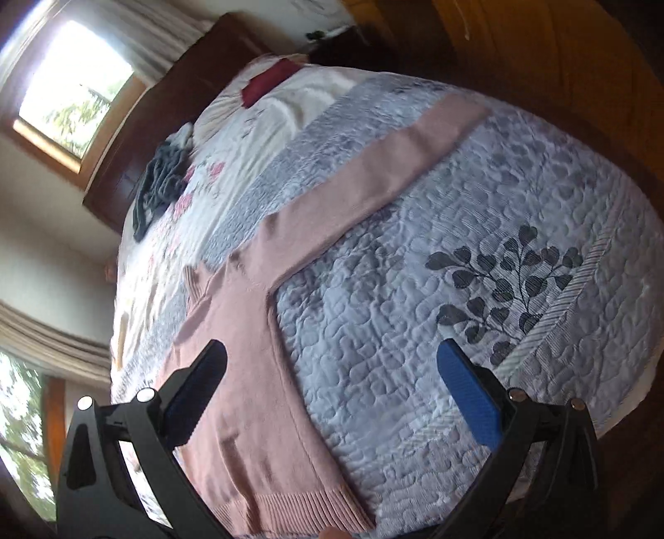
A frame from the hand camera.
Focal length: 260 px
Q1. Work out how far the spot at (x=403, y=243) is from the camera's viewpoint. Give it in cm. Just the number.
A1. 29.7

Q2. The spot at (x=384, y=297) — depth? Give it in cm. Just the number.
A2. 28.7

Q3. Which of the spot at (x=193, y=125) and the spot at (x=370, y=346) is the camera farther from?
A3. spot at (x=193, y=125)

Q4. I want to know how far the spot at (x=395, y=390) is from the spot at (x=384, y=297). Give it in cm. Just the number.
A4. 10.6

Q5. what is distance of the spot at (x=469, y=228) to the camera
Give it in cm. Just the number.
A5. 25.0

